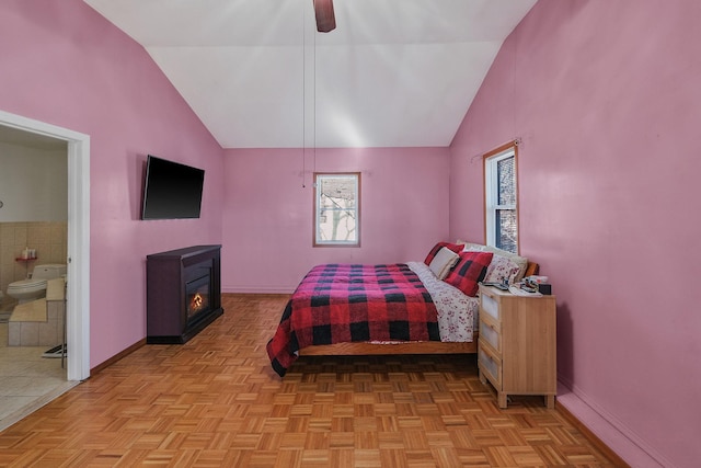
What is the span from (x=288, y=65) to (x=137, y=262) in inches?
99.7

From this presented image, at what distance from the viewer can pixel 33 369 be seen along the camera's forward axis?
8.96ft

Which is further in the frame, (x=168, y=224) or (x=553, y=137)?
(x=168, y=224)

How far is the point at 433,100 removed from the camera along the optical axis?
421 centimetres

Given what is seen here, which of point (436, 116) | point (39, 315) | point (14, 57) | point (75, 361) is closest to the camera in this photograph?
point (14, 57)

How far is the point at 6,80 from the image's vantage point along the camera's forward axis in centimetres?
204

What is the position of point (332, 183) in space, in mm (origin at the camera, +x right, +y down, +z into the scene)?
(-286, -797, 5402)

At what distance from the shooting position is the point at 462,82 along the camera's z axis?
389 centimetres

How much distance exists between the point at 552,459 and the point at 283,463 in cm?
138

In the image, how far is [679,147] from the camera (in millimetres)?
1482

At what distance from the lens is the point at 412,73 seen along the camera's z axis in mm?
3809

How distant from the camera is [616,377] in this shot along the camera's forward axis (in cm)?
186

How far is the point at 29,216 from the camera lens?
150 inches

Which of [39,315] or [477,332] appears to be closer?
[477,332]

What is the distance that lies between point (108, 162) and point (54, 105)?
595 mm

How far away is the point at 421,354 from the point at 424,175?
2.99 m

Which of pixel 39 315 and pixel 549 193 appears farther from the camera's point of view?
pixel 39 315

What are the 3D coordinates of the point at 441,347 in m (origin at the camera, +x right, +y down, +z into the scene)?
(0.72, 0.90, 2.69)

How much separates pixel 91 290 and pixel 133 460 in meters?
1.49

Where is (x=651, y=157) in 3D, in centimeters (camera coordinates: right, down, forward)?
(144, -37, 163)

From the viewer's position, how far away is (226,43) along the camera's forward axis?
3338mm

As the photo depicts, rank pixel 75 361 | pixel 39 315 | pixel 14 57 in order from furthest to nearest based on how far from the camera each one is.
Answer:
1. pixel 39 315
2. pixel 75 361
3. pixel 14 57

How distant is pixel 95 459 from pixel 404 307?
205 centimetres
